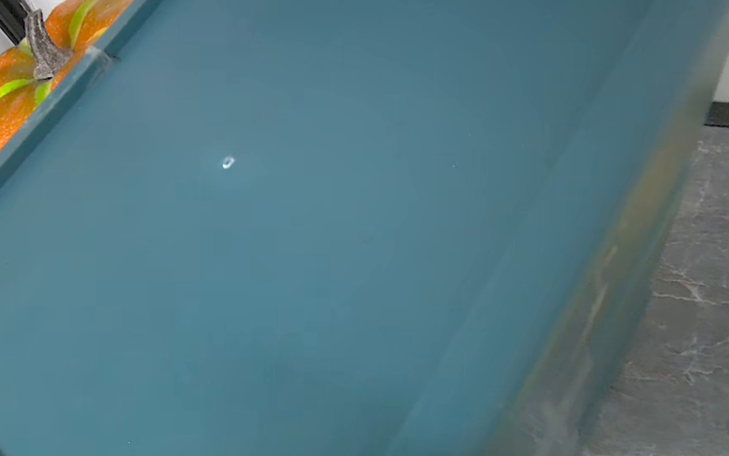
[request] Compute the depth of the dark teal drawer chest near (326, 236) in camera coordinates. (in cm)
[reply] 12.4 cm
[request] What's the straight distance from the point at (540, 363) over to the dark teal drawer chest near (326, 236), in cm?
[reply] 5.1 cm
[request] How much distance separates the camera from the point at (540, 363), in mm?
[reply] 99 mm
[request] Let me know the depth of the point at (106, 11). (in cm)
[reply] 41.9 cm
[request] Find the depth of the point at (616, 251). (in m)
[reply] 0.122 m
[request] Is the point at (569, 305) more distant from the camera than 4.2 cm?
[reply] yes
